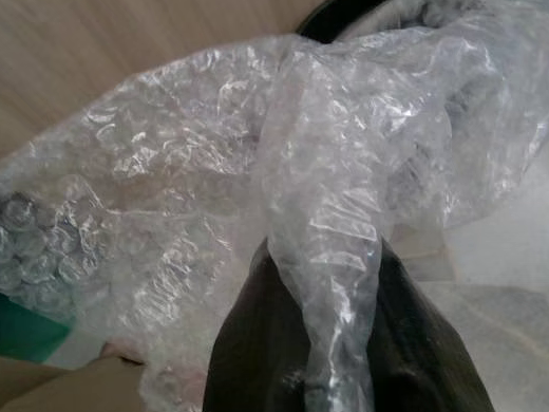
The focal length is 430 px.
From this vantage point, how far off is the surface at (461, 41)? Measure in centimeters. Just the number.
10.4
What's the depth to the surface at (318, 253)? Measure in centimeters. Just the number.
6.3
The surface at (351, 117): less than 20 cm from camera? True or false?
true
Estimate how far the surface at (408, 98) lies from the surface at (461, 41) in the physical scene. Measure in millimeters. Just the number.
31
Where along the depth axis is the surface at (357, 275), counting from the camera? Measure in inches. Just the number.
2.5
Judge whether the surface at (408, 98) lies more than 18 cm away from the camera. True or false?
false
